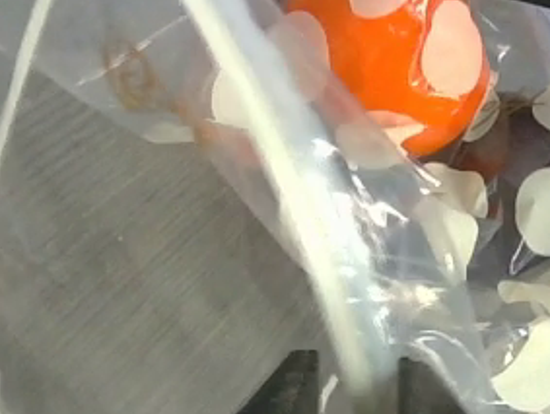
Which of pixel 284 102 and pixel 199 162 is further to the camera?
pixel 199 162

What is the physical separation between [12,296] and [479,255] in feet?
0.453

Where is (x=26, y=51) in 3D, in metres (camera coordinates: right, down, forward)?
(-0.066, -0.041, 0.218)

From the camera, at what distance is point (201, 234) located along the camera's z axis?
0.247 m

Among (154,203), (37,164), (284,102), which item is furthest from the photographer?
(154,203)

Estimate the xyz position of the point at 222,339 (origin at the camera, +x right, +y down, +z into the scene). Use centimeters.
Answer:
(-1.6, 4.2, 24.5)

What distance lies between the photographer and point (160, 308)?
0.231m

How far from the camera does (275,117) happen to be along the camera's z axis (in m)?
0.137

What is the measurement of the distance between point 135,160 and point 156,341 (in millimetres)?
54

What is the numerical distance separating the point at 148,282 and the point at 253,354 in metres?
0.046

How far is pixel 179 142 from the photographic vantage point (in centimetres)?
24.8

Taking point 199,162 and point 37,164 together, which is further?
point 199,162

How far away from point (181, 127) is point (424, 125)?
76 mm

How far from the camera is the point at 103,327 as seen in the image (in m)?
0.217

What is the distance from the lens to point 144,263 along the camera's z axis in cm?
23.0

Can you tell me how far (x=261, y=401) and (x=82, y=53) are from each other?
0.473ft

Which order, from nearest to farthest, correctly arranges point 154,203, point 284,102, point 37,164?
point 284,102 → point 37,164 → point 154,203

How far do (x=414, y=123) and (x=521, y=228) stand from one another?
0.051 metres

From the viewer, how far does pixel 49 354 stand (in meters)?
0.205

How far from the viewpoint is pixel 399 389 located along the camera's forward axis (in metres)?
0.124

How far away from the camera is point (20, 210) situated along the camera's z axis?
8.17 inches

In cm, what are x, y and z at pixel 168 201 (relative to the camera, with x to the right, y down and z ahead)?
(-3.2, -0.1, 24.0)
